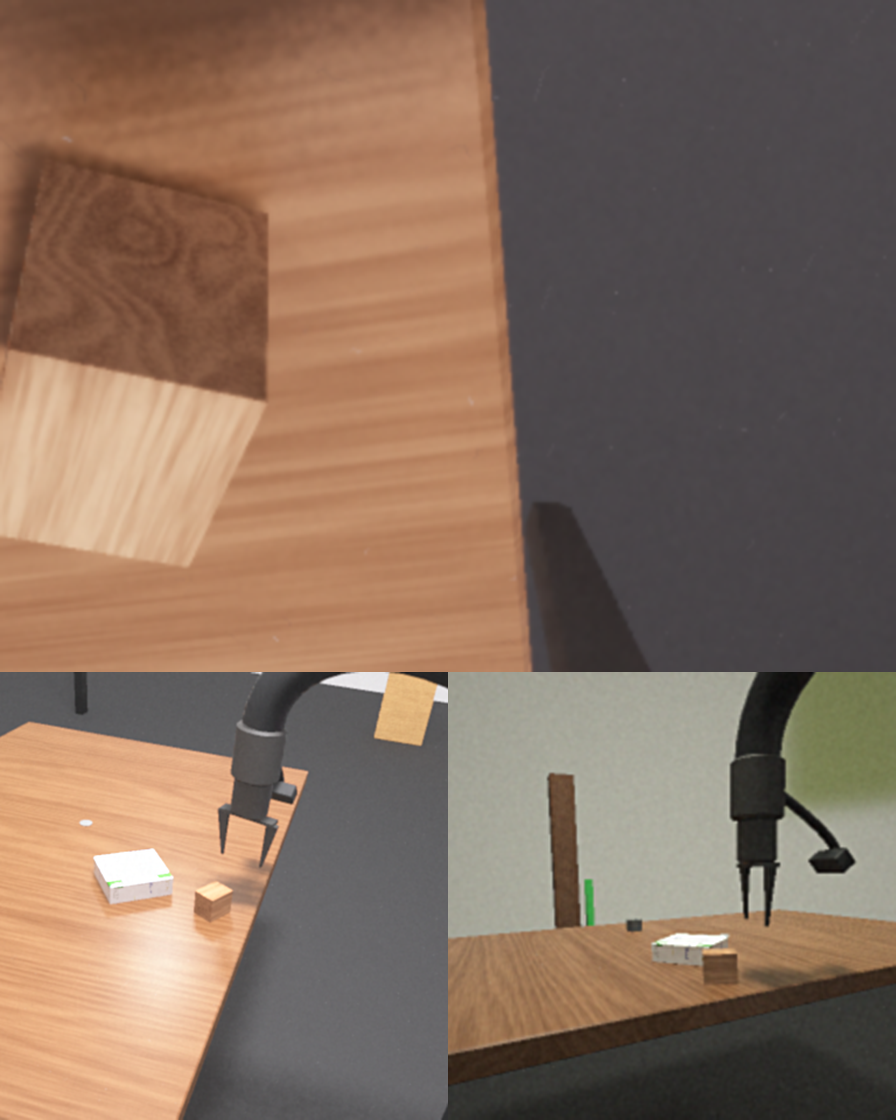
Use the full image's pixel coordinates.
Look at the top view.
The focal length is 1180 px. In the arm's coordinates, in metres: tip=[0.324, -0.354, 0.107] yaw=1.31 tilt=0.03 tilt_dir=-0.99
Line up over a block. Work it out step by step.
Block: at (127, 368)
Spot straight below the gripper: (243, 61)
Offset right in the picture ~ -0.015 m
Offset up in the picture ~ -0.023 m
Picture right, in the arm's axes = (cos(yaw), sin(yaw)) = (cos(1.31), sin(1.31)) = (0.258, 0.966)
Picture up, in the arm's axes = (-sin(yaw), cos(yaw)) = (-0.966, 0.258)
Move = offset right * picture right + offset up * picture up = -0.015 * (0.258, 0.966) + (-0.023) * (-0.966, 0.258) = (0.018, -0.020) m
New position = tip + move = (0.324, -0.354) + (0.018, -0.020) = (0.342, -0.374) m
Distance to move = sqrt(0.018**2 + (-0.020)**2) = 0.027 m
Lined up to begin with (within 0.02 m)? 0.027 >= 0.02, so no
